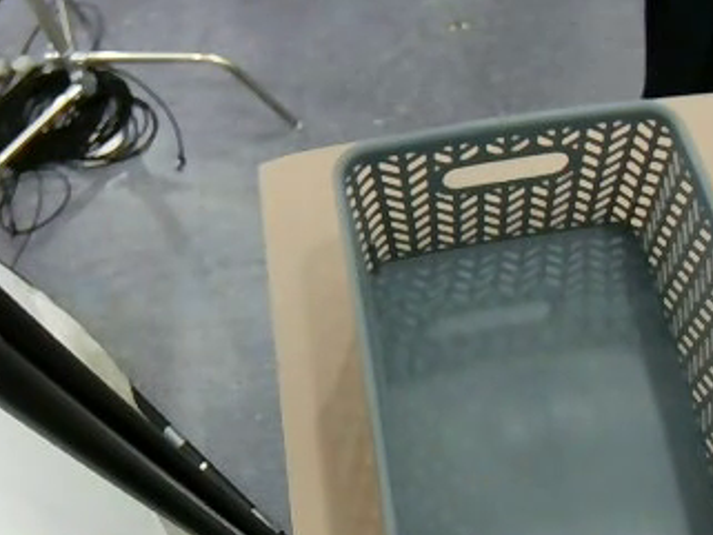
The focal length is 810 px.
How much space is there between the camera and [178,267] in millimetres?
1647

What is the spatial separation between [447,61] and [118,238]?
85.3 cm

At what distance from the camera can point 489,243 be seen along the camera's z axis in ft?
1.923

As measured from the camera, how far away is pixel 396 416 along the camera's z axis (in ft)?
1.739

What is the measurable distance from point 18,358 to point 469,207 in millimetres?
316

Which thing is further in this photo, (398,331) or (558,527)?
(398,331)

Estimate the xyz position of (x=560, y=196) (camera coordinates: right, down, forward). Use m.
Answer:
(0.142, -0.051, 0.551)

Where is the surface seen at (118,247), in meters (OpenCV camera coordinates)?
(-0.510, -0.049, 1.695)

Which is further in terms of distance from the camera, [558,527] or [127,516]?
[127,516]

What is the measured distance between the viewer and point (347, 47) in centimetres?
190.6

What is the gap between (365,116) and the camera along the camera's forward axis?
1.791 m

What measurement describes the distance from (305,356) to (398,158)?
15.6 cm

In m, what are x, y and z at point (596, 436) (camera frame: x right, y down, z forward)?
(0.159, 0.107, 0.508)

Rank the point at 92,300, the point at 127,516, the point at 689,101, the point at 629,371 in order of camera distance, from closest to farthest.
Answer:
the point at 629,371 → the point at 689,101 → the point at 127,516 → the point at 92,300

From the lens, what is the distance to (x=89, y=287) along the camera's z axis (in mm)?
1654

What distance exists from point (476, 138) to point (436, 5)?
1.571 metres

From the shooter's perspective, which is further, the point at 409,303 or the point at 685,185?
the point at 409,303

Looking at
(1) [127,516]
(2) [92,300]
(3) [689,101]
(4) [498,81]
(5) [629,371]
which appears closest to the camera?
(5) [629,371]

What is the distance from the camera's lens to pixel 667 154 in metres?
0.495

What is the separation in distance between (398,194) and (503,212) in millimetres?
82

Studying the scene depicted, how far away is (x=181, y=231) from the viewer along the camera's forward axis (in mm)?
1689

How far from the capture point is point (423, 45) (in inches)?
74.20

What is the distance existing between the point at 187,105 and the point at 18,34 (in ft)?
2.258
